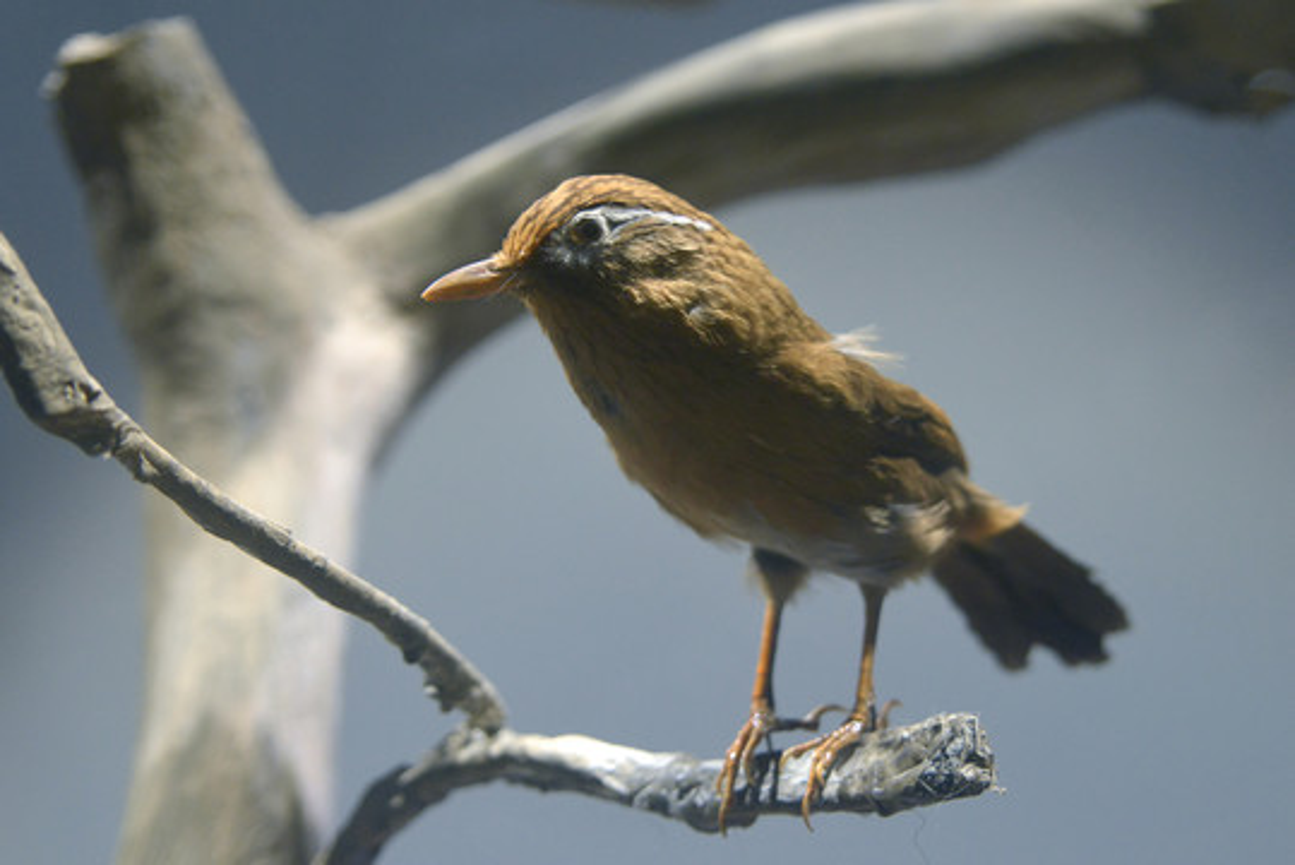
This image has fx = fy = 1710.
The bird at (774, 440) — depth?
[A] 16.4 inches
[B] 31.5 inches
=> A
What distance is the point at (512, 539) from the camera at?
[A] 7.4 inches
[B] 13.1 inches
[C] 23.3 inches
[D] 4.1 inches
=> C
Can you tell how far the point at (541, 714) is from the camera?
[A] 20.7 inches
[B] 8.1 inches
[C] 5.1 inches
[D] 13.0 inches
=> A
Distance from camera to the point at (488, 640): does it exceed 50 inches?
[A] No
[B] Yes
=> A
